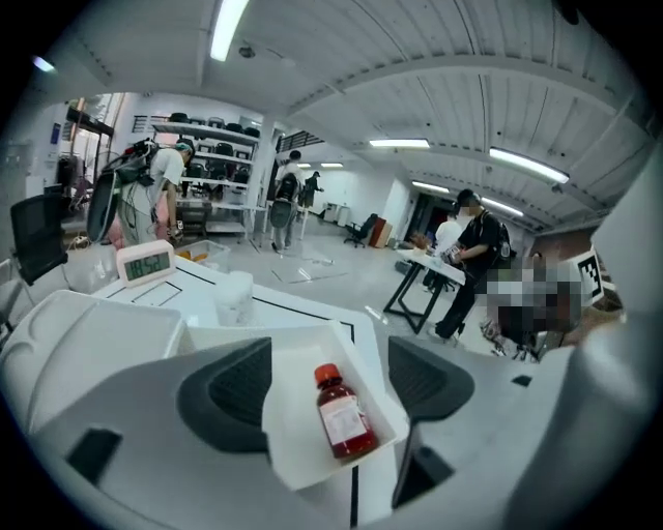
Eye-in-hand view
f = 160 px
The spot at pixel <318, 305> lies at roughly 1.2 feet from the camera.
The distance between the lens and the spot at pixel <313, 287> is 6.1 feet.
The camera sees the spot at pixel <451, 296> at a depth of 8.8 feet.
Measured point to point, the spot at pixel <318, 305> and the spot at pixel <371, 247> are 14.0 feet apart.
